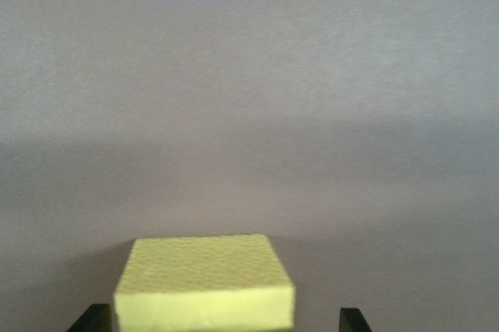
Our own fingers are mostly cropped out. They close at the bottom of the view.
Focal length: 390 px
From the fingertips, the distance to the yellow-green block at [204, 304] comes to 4.4 cm.
